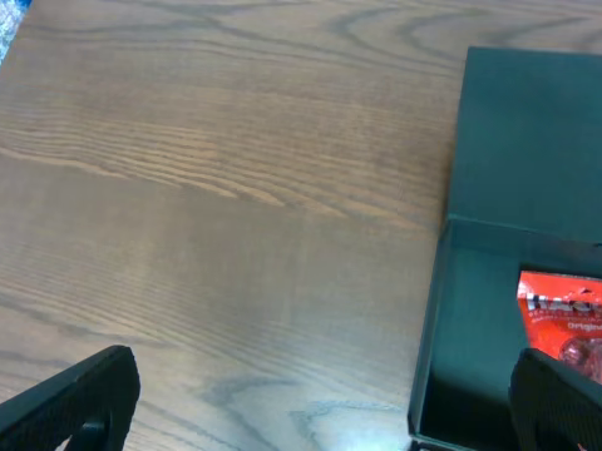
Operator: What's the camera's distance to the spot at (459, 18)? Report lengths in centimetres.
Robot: 49cm.
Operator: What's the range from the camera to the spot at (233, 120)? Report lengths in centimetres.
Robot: 52cm.
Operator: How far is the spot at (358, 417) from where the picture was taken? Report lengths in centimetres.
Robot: 40cm.
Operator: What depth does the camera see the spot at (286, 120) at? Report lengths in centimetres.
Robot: 50cm.
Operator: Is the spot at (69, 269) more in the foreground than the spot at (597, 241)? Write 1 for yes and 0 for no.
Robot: 0
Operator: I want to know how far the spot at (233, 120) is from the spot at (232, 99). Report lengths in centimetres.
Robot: 3cm.
